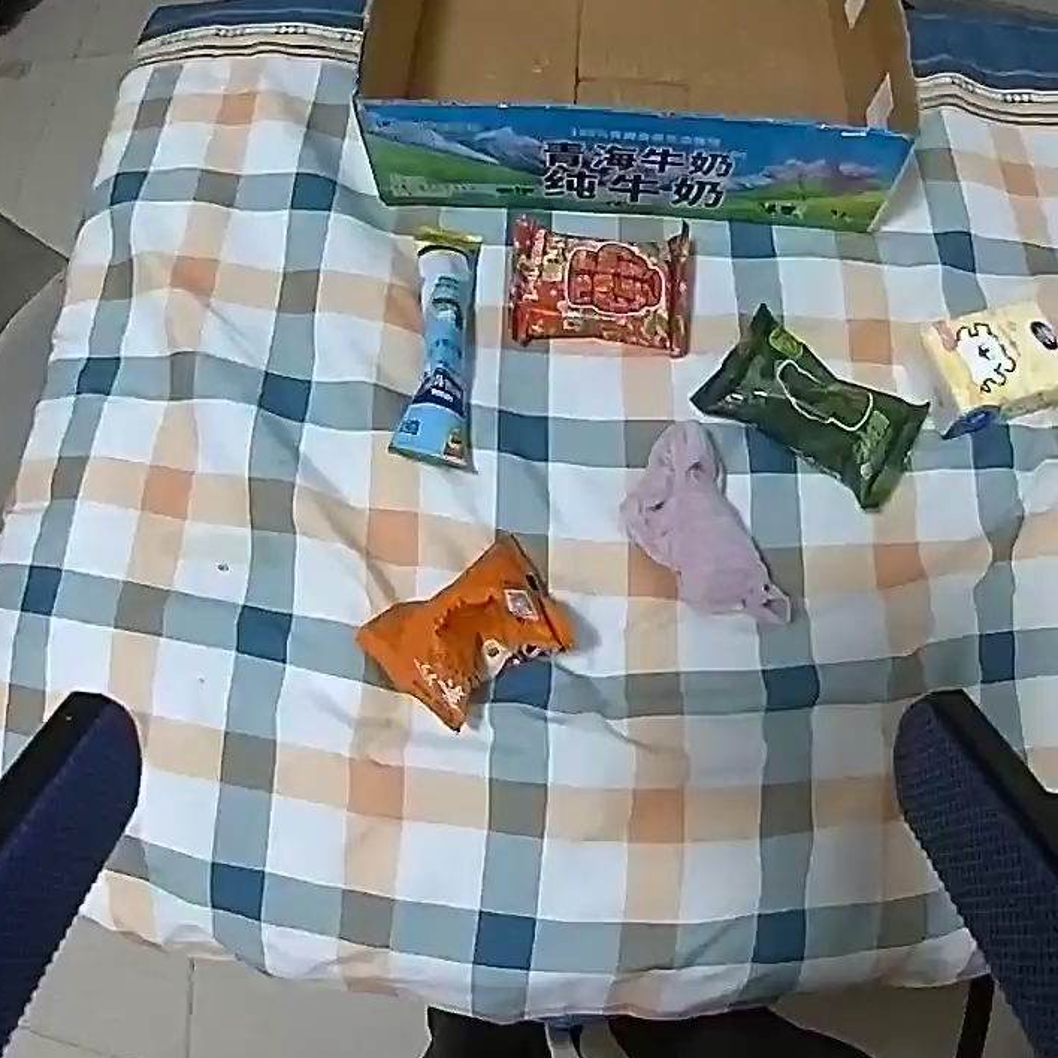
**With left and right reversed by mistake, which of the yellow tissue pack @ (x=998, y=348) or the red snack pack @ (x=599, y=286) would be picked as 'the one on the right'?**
The red snack pack

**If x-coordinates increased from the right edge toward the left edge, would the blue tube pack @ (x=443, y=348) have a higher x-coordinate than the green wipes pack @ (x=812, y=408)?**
Yes

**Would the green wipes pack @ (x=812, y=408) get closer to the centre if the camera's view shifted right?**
Yes

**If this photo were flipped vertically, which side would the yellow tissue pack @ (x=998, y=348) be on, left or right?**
Right

